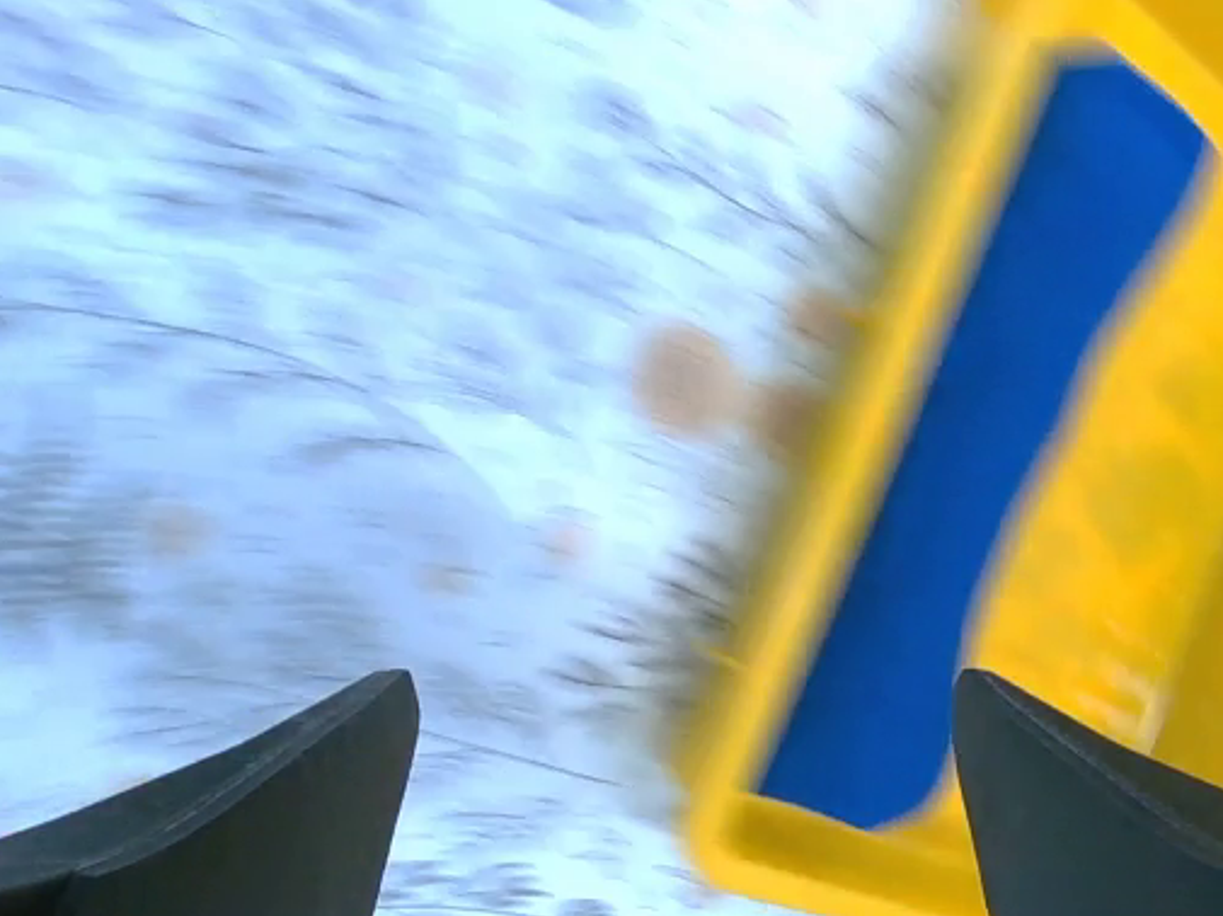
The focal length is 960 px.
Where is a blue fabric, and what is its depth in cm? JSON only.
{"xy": [1103, 185], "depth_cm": 37.5}
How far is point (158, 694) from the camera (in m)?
0.276
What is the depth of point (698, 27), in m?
0.311
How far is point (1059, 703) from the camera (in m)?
0.410
